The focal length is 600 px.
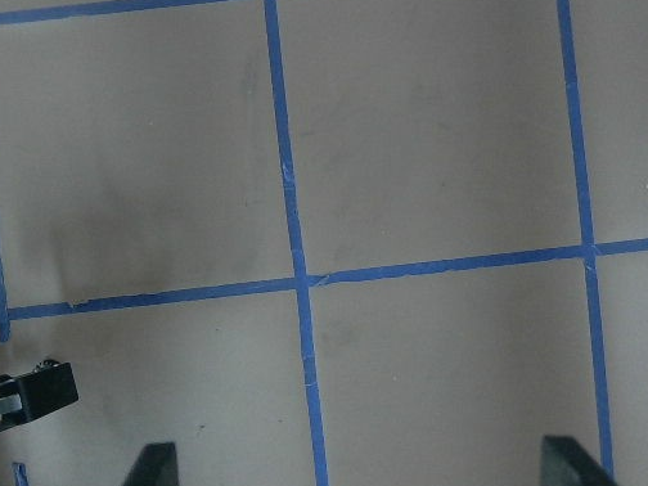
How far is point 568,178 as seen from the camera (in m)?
0.49

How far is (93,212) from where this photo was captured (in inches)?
19.00

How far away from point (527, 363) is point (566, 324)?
0.148 ft

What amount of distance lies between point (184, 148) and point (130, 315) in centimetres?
14.4

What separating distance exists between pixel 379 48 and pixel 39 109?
0.28m

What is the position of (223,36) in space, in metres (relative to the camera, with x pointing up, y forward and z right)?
(0.167, 0.481, -0.082)

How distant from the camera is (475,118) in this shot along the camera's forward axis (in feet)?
1.61

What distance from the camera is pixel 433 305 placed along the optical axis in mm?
495

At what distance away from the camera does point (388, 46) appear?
485 mm

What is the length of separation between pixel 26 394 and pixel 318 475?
0.795ft

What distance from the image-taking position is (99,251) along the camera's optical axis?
484 millimetres

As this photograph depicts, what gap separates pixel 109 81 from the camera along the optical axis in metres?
0.48

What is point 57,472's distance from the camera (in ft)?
1.61

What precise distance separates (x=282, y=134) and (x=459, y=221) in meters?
0.16

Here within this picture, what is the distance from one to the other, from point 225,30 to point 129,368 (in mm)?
287

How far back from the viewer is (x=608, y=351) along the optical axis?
50.1 cm

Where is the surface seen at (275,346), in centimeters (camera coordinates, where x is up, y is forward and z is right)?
(-8.5, 49.2, -4.0)

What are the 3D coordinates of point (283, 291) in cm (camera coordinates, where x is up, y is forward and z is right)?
(-4.0, 49.0, -3.3)
